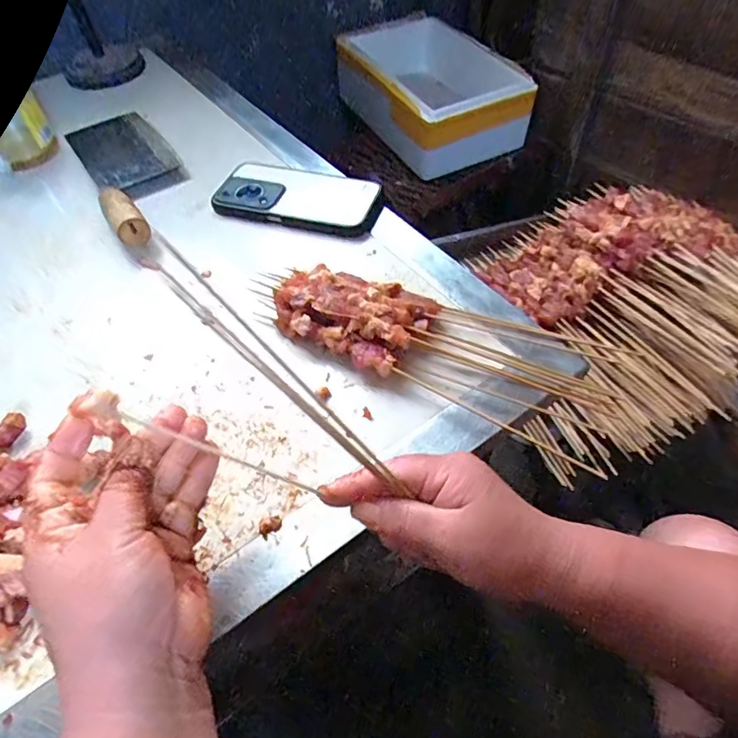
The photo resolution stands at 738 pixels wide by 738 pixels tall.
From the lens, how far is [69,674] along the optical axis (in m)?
0.199

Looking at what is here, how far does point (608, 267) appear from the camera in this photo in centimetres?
57.3

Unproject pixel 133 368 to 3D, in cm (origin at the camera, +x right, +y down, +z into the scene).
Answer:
(-19.2, 0.0, 41.3)

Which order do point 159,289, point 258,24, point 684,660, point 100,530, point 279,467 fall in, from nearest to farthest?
point 100,530
point 684,660
point 279,467
point 159,289
point 258,24

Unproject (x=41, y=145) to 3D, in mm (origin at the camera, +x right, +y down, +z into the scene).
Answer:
(-388, -265, 598)

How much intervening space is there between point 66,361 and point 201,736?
1.037ft

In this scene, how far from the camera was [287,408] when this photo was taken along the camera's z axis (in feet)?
1.248

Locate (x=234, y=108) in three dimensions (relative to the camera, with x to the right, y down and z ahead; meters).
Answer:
(-0.178, -0.345, 0.668)

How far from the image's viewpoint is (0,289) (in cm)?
47.2

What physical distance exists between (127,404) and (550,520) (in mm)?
315

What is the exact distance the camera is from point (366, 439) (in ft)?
1.182

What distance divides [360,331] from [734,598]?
0.943ft

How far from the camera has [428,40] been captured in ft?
3.687

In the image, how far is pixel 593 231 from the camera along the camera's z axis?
1.952 ft

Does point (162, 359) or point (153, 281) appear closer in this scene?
point (162, 359)

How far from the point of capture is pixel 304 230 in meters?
0.502

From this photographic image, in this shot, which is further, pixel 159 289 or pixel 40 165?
pixel 40 165

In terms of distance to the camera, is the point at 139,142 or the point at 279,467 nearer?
the point at 279,467

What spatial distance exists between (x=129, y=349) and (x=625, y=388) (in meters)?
0.487

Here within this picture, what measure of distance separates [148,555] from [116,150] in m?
0.542

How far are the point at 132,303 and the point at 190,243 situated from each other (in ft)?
0.285

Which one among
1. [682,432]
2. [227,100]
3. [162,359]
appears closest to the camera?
[162,359]

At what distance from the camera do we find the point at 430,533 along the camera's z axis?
0.273 metres
